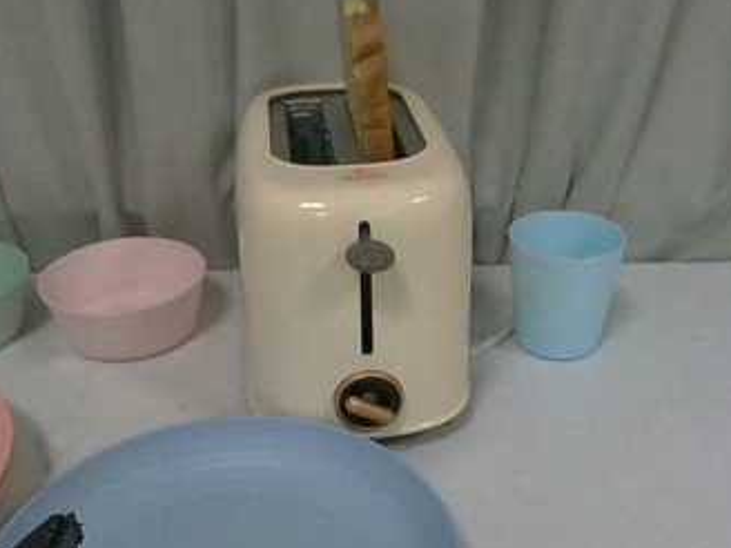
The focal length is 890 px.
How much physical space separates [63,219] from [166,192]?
0.09 m

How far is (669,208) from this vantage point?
0.70m

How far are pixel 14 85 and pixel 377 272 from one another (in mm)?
344

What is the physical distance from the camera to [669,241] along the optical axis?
725mm

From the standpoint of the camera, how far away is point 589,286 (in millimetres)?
576

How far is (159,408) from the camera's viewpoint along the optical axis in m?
0.56

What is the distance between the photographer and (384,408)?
0.49 metres

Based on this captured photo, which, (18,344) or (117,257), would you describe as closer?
(18,344)

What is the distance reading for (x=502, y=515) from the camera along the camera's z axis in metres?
0.47

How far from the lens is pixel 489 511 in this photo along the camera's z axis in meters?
0.48

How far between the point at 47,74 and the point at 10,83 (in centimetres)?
3.0

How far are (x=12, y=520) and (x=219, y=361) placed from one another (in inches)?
8.13

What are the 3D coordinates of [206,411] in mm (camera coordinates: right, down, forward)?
(-102, 88, 561)

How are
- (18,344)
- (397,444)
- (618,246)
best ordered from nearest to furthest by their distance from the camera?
(397,444)
(618,246)
(18,344)

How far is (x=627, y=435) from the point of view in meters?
0.54

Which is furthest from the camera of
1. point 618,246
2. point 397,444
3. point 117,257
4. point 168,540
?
point 117,257

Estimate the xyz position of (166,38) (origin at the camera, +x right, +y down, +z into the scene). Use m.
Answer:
(-0.136, -0.160, 0.610)

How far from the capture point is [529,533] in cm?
46.2

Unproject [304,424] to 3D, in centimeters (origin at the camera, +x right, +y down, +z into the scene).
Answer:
(-3.4, 8.5, 49.3)

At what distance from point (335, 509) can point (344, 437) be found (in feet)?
0.13

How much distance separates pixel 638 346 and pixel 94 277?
1.320ft

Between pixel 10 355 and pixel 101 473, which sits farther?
pixel 10 355

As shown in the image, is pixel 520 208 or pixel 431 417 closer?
pixel 431 417
